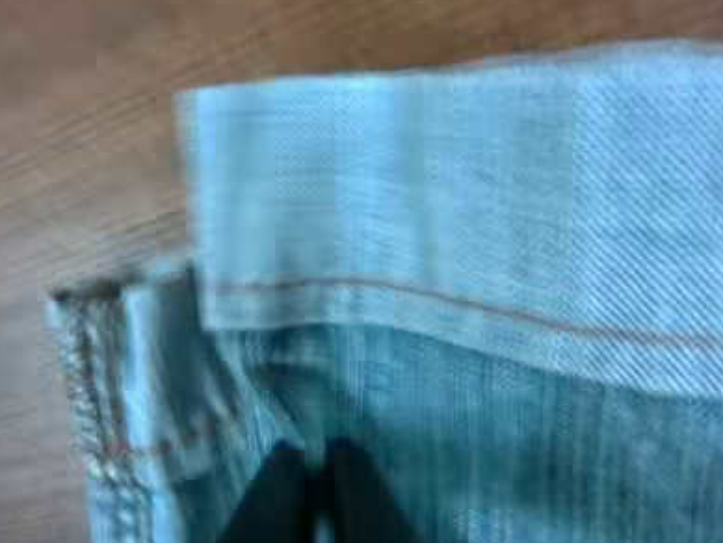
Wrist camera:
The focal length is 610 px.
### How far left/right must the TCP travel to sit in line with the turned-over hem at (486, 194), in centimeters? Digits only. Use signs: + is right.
2.0

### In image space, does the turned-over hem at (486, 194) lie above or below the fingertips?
above

